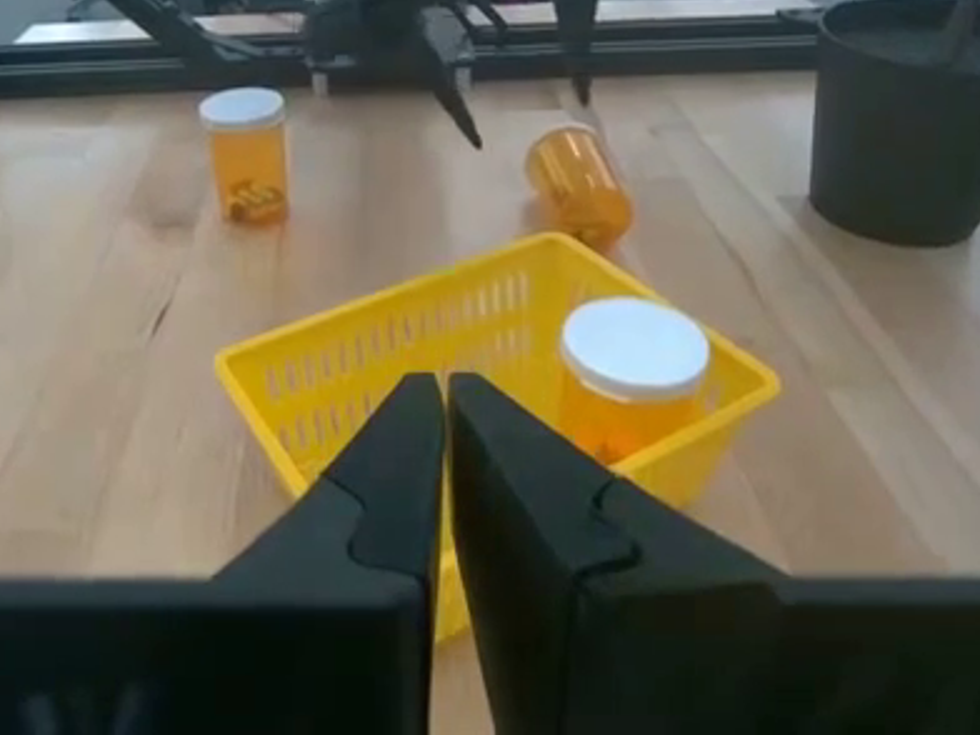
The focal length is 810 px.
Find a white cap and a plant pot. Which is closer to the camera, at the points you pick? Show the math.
White cap: pixel (633, 346), depth ≈ 26.1 cm
Plant pot: pixel (933, 126), depth ≈ 37.4 cm
Compare the depths: 26.1 < 37.4
Answer: white cap
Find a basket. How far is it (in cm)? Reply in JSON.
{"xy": [466, 321], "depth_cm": 32.5}
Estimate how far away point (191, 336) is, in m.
0.383
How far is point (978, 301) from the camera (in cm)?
38.1
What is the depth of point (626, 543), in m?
0.062
